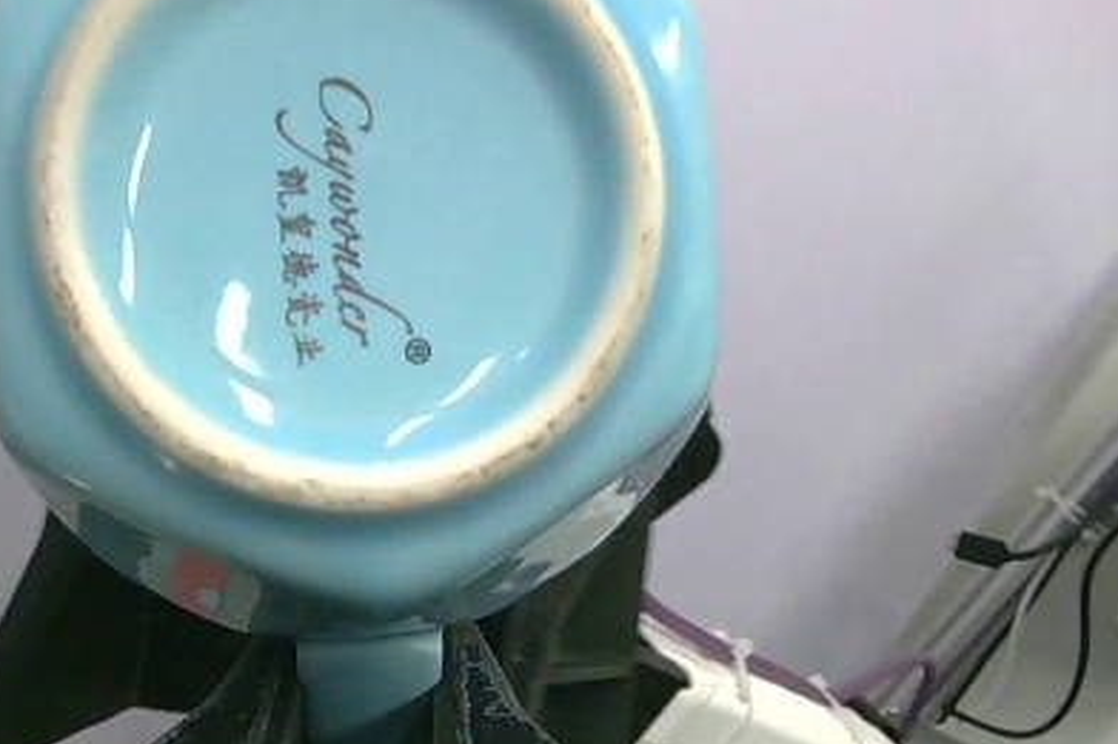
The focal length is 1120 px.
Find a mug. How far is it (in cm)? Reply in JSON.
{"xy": [335, 272], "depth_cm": 8.6}
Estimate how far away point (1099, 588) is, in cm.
70.3
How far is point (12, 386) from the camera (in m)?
0.087
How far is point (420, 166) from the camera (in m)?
0.087
